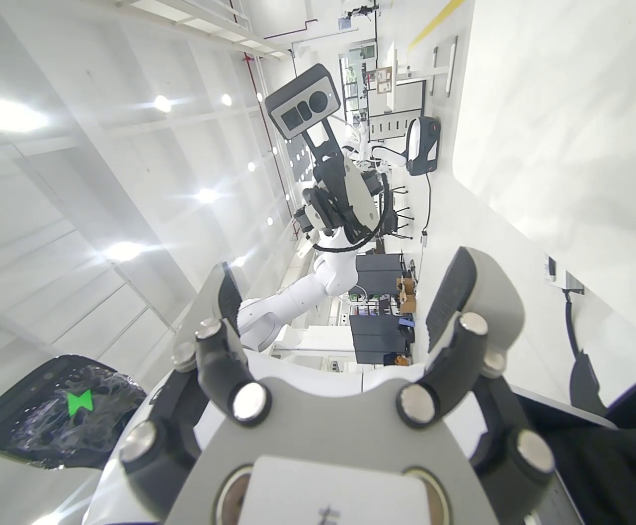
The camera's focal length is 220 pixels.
Depth-wise, which is further back, point (169, 185) or point (96, 143)? Reply in plain English. -> Measured from the camera, the farther of point (169, 185) and point (96, 143) is point (169, 185).
What is the distance between the camera and point (427, 287)? Report lengths in feet. No need to be exact. Reply in plain English. -> The depth of point (427, 287) is 12 ft.
Using depth, how far is point (96, 143) from point (377, 114)? Report lengths in feet. No need to be exact. Reply in plain English. -> The vector from point (96, 143) to point (377, 114) has a length of 15 ft.
Not the pixel distance, the real one: how far is point (594, 23) from point (446, 215)? Report lengths in feet. No need to be exact. Reply in plain English. -> The distance from point (594, 23) to point (446, 215) is 8 ft.
If I'm looking through this camera, how far away is point (446, 215)? Report lengths in feet. No need to be exact. Reply in plain English. -> Point (446, 215) has a depth from the camera of 8 ft.
For this image, is point (77, 263) less than 7 ft away from the camera? True or false? -> False.
